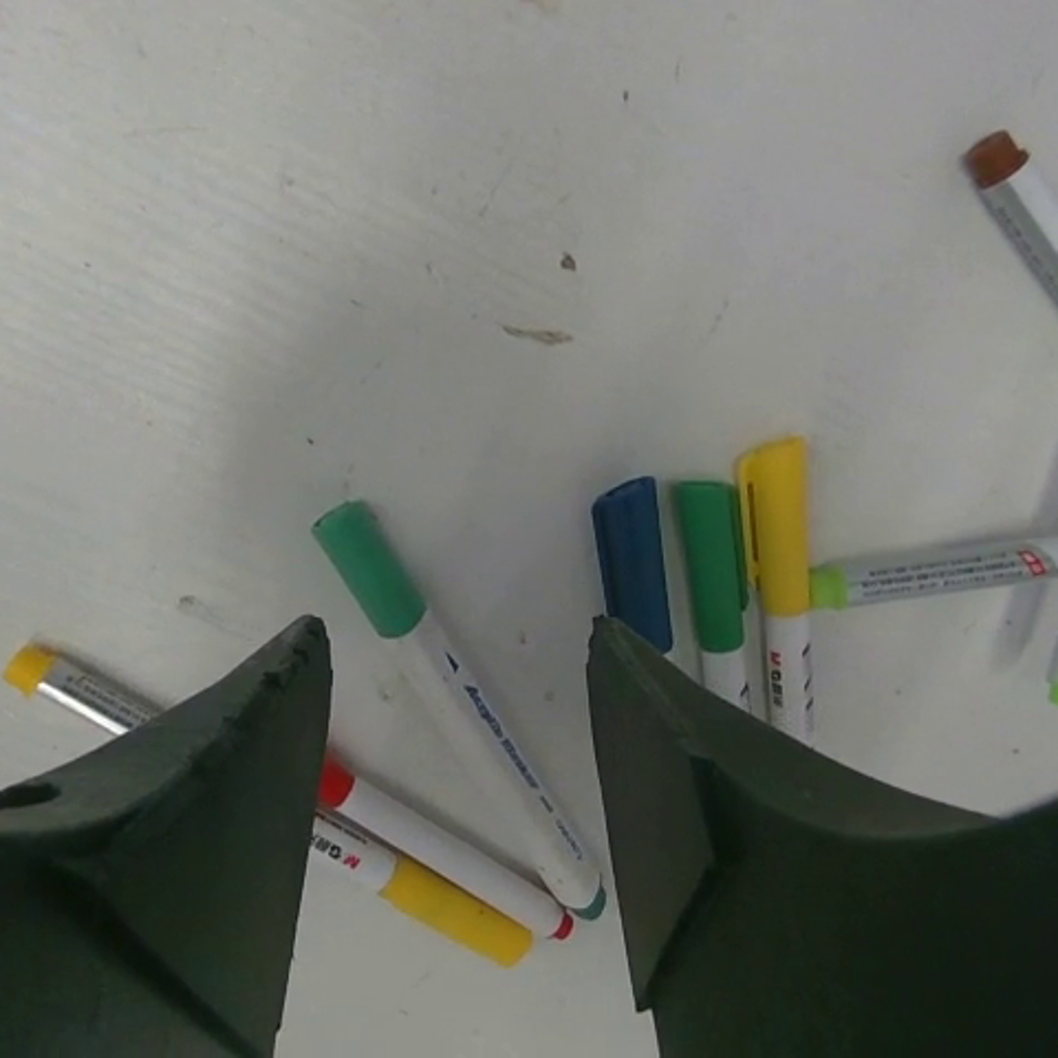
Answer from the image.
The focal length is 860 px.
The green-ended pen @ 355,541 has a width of 1.3 cm.
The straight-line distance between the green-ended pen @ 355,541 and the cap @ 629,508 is 6.1 cm.
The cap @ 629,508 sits 19.0 cm from the camera.
